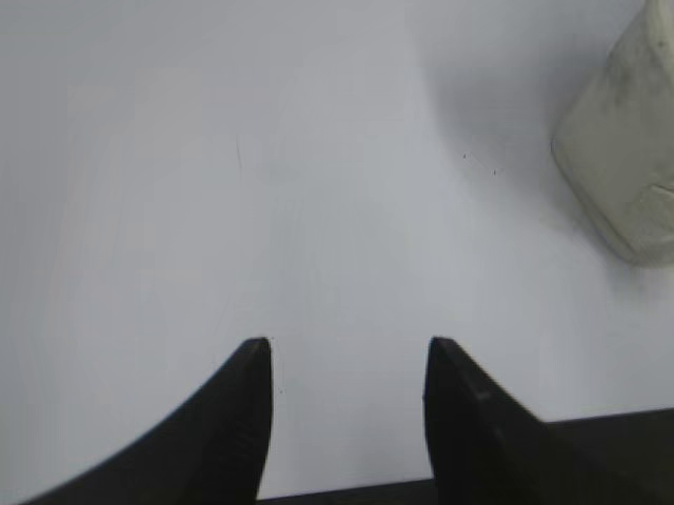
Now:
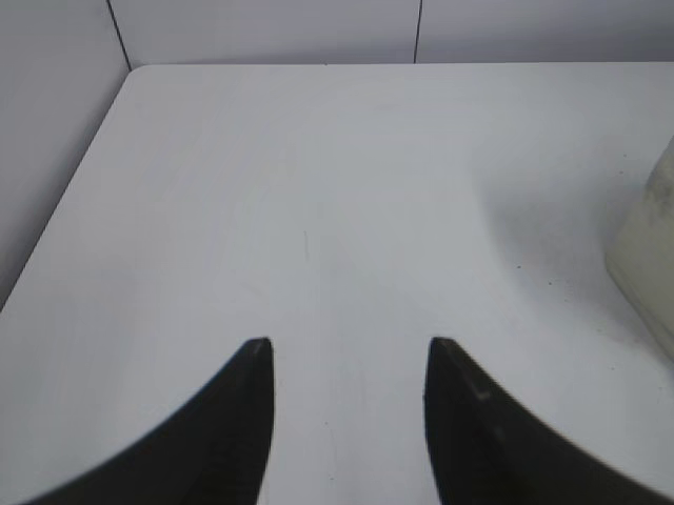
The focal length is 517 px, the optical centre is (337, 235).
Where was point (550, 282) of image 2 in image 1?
[495, 171]
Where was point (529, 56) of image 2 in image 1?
out of view
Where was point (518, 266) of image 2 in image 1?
[464, 155]
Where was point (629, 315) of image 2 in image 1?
[570, 201]
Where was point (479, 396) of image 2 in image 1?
on the gripper
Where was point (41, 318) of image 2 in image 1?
out of view
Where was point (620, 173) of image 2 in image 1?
[571, 41]
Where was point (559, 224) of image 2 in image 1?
[507, 105]
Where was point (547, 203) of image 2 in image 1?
[495, 81]
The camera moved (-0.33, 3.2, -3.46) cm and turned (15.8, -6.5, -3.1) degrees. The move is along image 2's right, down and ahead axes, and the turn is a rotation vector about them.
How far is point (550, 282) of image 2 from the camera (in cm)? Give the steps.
Match in image 1: (495, 171)
Lens distortion: small
Corrected for the turn = (495, 171) rotated by (-15.8, 6.5, 3.1) degrees = (563, 326)
Disparity in y = 326 - 282 = 44 px
Pixels from centre = 326 - 235 = 91 px
Depth = (focal length * move down - pixels from centre * move ahead) / disparity = (517 * 3.2 - 91 * (-3.46)) / 44 = (1654.4 - (-314.86)) / 44 = 1969.26 / 44 = 44.8 cm
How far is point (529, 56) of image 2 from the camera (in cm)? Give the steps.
Match in image 1: out of view, so can't triangulate
Depth by eye ~ 74.7 cm
